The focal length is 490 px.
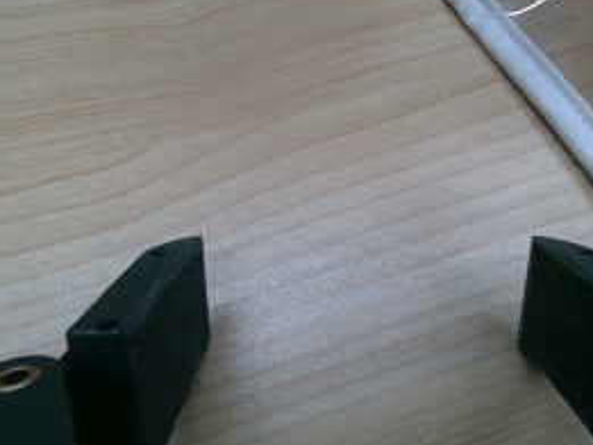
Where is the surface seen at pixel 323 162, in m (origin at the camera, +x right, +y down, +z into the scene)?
(0.007, -0.016, 0.132)

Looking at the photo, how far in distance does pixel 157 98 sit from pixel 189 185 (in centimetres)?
3.4

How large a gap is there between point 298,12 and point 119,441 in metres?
0.142

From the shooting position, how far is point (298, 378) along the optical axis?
0.103 metres

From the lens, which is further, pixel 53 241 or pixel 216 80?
pixel 216 80

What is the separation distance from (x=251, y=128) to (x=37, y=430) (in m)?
0.100

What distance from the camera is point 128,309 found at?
0.225ft

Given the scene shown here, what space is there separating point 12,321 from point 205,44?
0.320 ft

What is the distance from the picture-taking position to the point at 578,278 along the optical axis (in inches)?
2.93

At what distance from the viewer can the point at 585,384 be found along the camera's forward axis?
2.84 inches

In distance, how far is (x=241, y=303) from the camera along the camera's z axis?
0.112 metres

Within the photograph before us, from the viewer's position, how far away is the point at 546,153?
0.132m

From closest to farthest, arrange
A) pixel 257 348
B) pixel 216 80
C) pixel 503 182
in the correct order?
pixel 257 348, pixel 503 182, pixel 216 80

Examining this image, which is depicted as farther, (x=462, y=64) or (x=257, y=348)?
(x=462, y=64)

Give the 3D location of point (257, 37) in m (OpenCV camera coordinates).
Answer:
(-0.012, -0.059, 0.160)

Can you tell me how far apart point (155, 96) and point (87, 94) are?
0.79 inches

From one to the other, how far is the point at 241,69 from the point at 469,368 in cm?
10.7

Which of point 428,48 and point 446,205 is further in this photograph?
point 428,48

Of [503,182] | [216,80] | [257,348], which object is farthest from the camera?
[216,80]

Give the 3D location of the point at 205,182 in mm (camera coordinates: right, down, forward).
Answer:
(-24, -10, 130)

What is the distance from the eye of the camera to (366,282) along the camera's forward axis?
11.4 centimetres

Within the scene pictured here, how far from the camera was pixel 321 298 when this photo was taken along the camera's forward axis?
112mm

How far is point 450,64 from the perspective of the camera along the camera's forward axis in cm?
15.1
